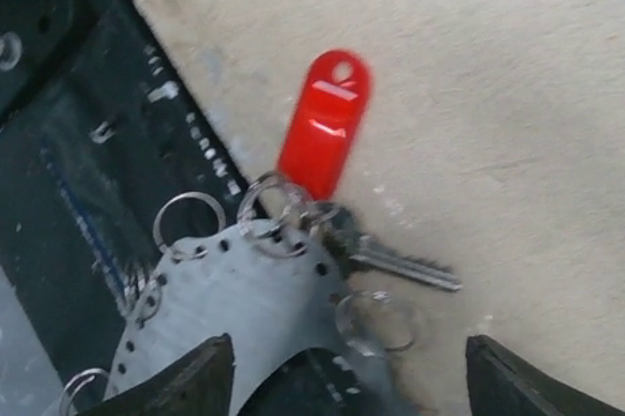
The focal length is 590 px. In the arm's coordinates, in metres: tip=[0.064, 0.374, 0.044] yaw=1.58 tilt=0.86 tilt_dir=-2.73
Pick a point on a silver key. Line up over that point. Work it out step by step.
Silver key: at (402, 264)
Where the gripper would land: (393, 320)
Offset right in the image ~ 0.003 m
Offset up in the image ~ 0.017 m
Image right, in the arm's axes = (cos(yaw), sin(yaw)) = (cos(1.58), sin(1.58)) = (-0.009, 1.000)
Image up, in the arm's axes = (-sin(yaw), cos(yaw)) = (-1.000, -0.009)
Move = offset right * image right + offset up * image up = 0.003 * (-0.009, 1.000) + 0.017 * (-1.000, -0.009) = (-0.017, 0.003) m
New position = tip + move = (0.064, 0.374) + (-0.017, 0.003) = (0.047, 0.377) m
Length of the move = sqrt((-0.017)**2 + 0.003**2) = 0.017 m
Lined up before moving (within 0.02 m)? 0.017 < 0.02, so yes
